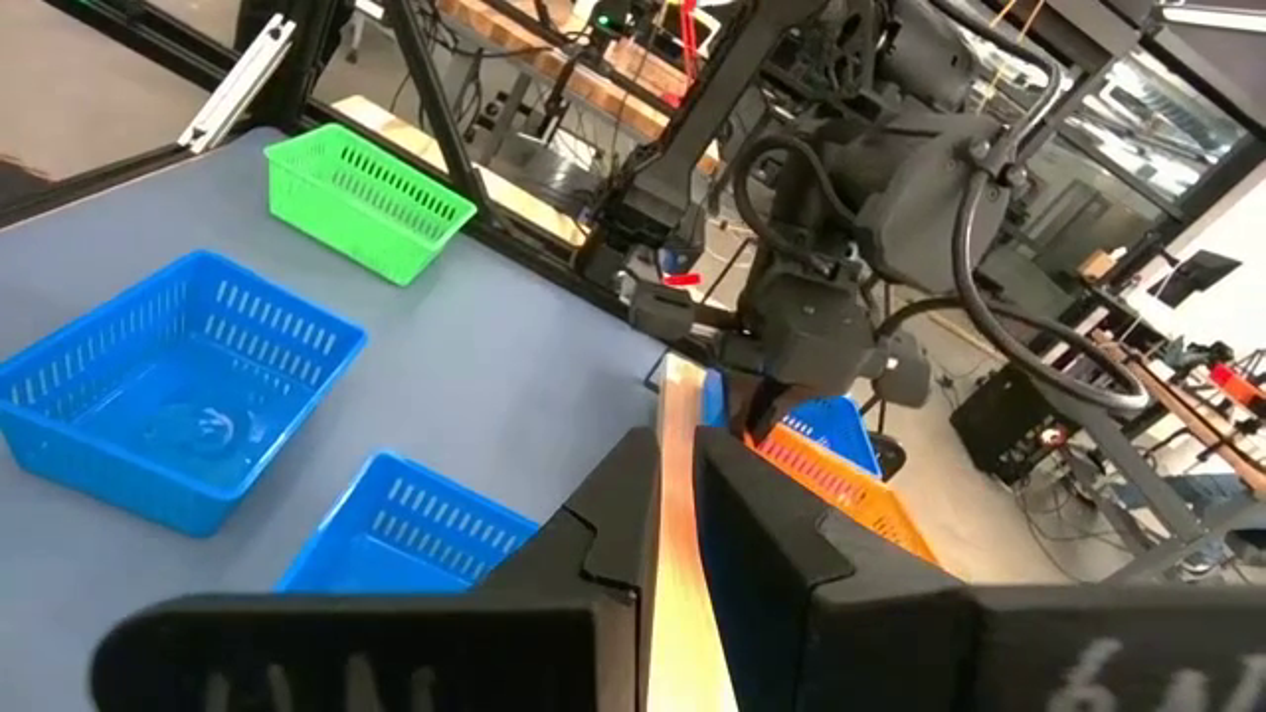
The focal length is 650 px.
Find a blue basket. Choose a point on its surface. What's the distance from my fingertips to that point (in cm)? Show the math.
Where the fingertips would meet: pixel (691, 459), depth ≈ 10.9 cm
Blue basket: pixel (155, 402), depth ≈ 35.6 cm
Ahead = object depth - fingertip depth = 35.6 - 10.9 = 24.7 cm
Right of the fingertips ≈ -27.6 cm
Down from the fingertips ≈ 1.1 cm
Total distance = √(ahead² + right² + down²) = √(24.7² + (-27.6)² + 1.1²) = 37.1 cm
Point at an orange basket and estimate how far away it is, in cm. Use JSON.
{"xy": [827, 475], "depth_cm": 50.4}
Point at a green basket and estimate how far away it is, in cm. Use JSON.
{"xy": [410, 204], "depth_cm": 61.0}
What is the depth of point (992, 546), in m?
2.64
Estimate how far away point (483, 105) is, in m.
2.60
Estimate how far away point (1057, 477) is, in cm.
351.8
